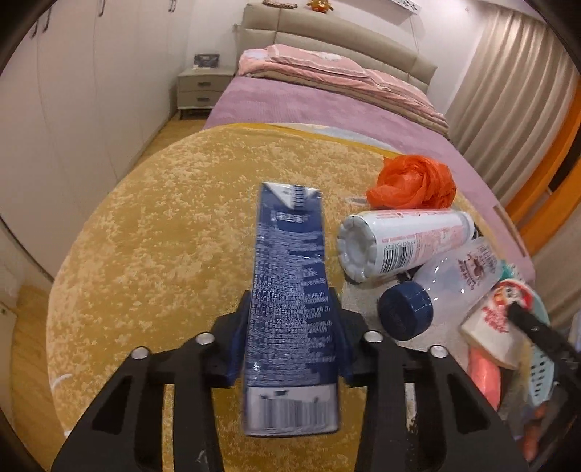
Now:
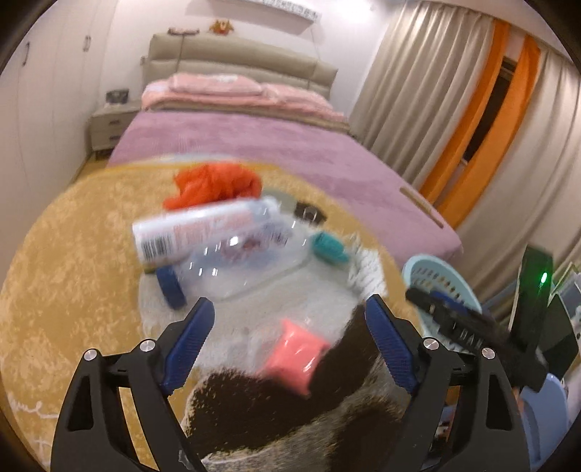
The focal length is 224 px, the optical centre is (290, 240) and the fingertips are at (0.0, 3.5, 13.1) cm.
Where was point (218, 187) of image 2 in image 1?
[433, 190]
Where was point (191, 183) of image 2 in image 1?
[409, 177]
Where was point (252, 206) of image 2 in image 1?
[463, 219]
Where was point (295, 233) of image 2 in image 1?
[497, 260]
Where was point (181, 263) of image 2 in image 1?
[413, 280]
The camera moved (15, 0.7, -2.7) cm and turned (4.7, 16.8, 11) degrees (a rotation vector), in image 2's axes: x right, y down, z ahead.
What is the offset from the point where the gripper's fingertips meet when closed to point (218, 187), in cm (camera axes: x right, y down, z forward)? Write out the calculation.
In image 1: (433, 190)
Lens distortion: too large to triangulate
Depth ≈ 24.1 cm
Right of the camera ≈ -8.2 cm
Down from the camera ≈ -6.0 cm
From the fingertips = (right, down, depth) - fingertips = (-8.2, -6.0, 24.1) - (0.0, 3.5, 13.1) = (-8.2, -9.5, 11.0) cm
If I closed now, would that point be between the fingertips? no
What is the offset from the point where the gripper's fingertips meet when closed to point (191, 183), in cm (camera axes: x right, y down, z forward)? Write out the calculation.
In image 1: (409, 177)
Lens distortion: too large to triangulate
Depth ≈ 22.8 cm
Right of the camera ≈ -11.1 cm
Down from the camera ≈ -6.4 cm
From the fingertips = (right, down, depth) - fingertips = (-11.1, -6.4, 22.8) - (0.0, 3.5, 13.1) = (-11.1, -9.9, 9.7) cm
If I closed now, would that point be between the fingertips? no
